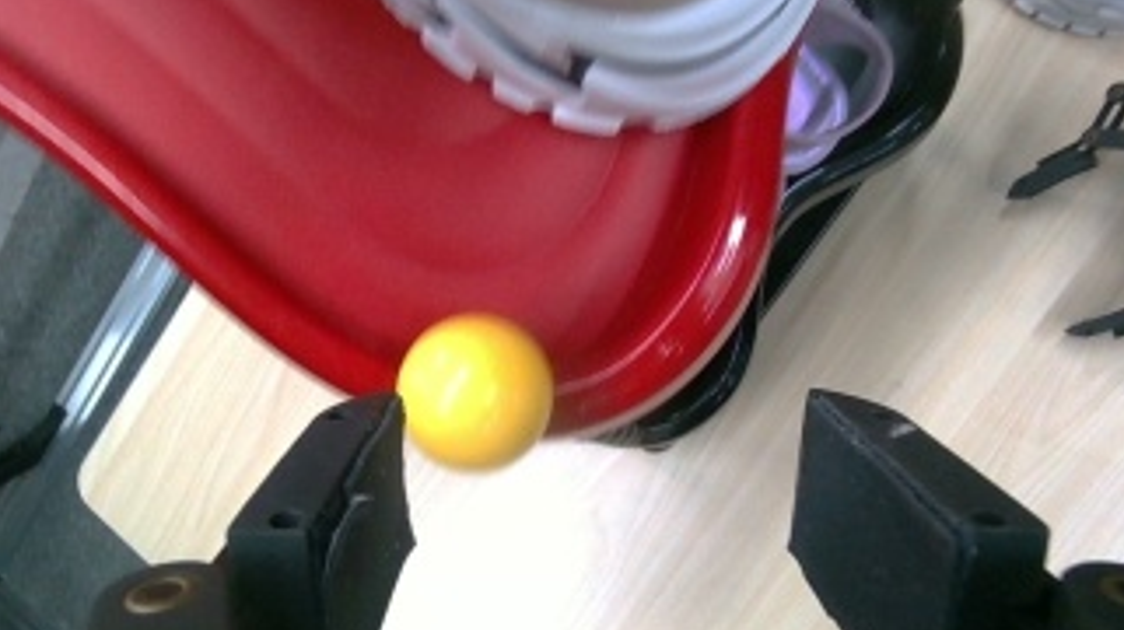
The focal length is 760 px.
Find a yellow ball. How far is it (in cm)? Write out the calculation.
Location: (477, 390)
Opposite edges: (476, 313), (476, 470)
Apparent span = 470 - 313 = 157 px
Real span: about 3.1 cm
Distance from the camera = focal length * real span / apparent span = 760 * 3.1 / 157 = 15.0 cm
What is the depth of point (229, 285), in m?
0.164
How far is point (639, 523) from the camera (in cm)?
47.9
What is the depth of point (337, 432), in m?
0.092
